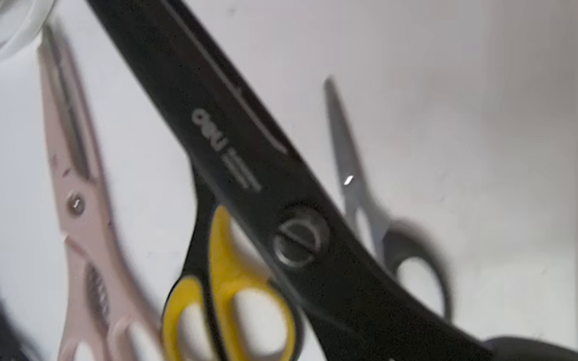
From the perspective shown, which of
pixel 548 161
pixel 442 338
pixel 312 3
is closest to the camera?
pixel 442 338

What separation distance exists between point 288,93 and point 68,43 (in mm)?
128

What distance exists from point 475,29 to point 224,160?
0.496 ft

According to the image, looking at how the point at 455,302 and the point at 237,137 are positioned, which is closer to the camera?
the point at 237,137

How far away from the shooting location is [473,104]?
0.192m

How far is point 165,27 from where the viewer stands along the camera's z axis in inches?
3.22

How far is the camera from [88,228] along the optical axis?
0.257 meters

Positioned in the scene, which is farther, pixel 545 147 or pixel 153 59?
pixel 545 147

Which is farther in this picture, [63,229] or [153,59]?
[63,229]

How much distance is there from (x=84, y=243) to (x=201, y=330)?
0.076 meters

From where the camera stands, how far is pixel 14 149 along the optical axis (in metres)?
0.286

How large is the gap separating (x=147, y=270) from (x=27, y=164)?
9.1cm

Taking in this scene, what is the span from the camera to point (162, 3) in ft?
0.269

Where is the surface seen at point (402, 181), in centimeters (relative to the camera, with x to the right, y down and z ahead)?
(4.8, 0.1, 20.1)

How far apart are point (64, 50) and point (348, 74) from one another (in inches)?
6.10

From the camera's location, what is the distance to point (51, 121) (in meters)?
0.270

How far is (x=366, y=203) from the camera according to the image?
206 mm

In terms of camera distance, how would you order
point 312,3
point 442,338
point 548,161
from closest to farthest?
1. point 442,338
2. point 548,161
3. point 312,3

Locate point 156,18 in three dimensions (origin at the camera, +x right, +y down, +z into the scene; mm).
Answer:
(-20, -23, 82)

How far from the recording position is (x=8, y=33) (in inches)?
10.80

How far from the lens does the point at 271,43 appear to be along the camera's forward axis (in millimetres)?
230

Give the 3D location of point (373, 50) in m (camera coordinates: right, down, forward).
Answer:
(0.037, -0.050, 0.211)
